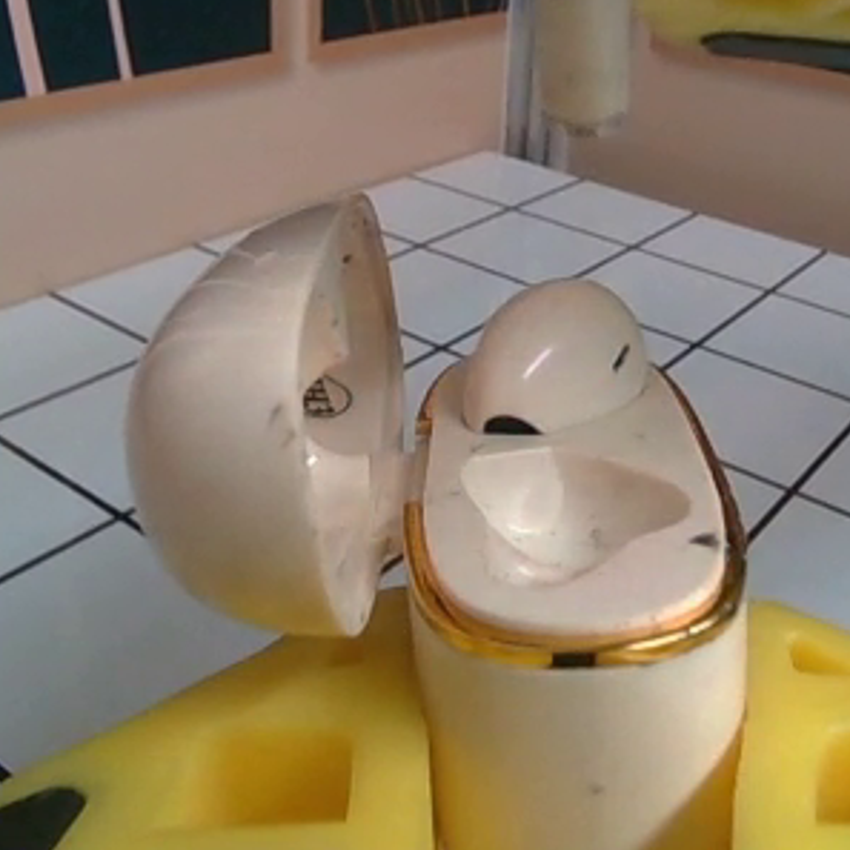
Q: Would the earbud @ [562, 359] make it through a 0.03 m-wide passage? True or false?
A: true
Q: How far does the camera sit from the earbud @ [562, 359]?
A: about 0.083 m
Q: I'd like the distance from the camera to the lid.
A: about 0.065 m
